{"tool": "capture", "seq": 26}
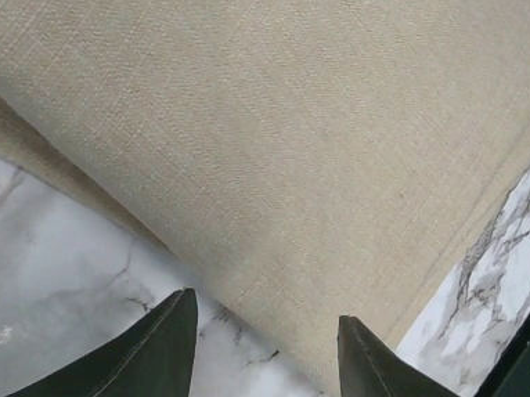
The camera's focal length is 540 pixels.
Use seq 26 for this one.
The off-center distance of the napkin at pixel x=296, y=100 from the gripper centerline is 0.4 inches to the right.
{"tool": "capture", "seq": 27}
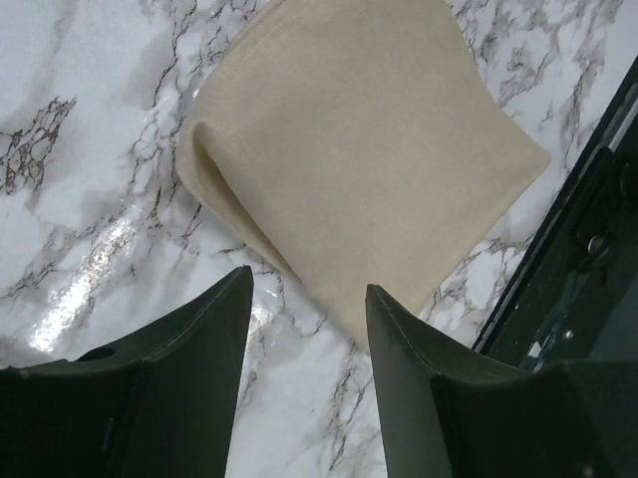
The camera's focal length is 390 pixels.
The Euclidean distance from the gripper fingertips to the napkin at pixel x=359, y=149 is 7.6 inches.
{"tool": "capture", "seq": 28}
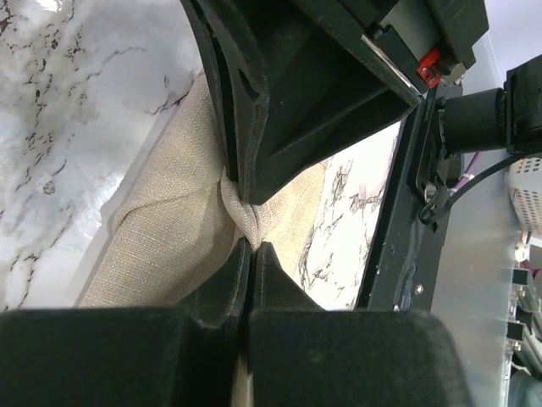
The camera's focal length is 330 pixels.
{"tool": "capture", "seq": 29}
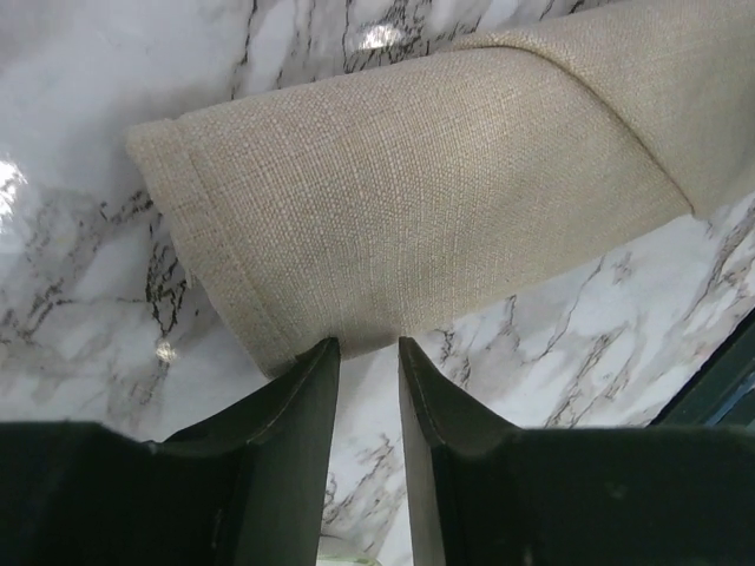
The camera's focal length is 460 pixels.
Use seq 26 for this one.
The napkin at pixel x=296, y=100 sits 7.2 inches from the camera.
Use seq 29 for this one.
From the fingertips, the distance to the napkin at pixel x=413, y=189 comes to 2.2 inches.
